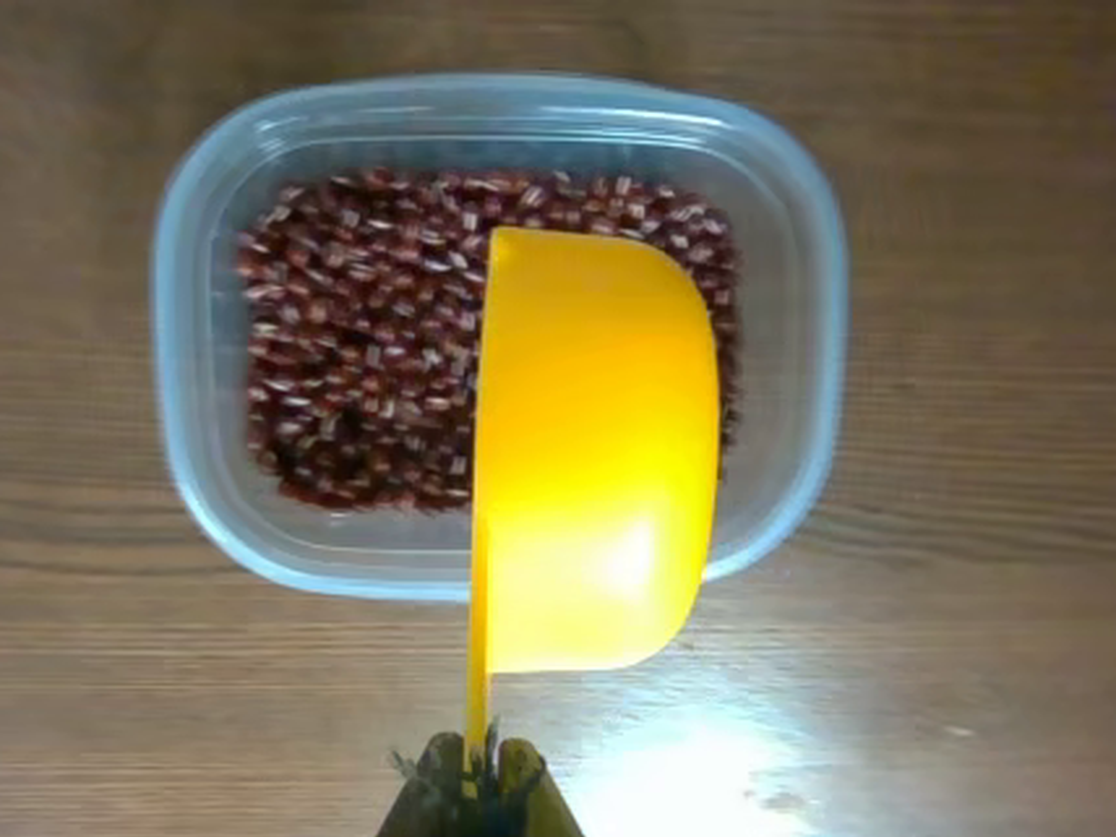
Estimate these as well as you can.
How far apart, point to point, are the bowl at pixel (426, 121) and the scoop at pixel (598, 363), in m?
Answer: Close to 0.113 metres.
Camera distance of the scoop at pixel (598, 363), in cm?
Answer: Roughly 10.4 centimetres from the viewpoint.
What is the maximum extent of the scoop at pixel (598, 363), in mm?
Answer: I'd say 58 millimetres.
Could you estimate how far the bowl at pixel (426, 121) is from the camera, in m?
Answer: 0.191 metres or so.
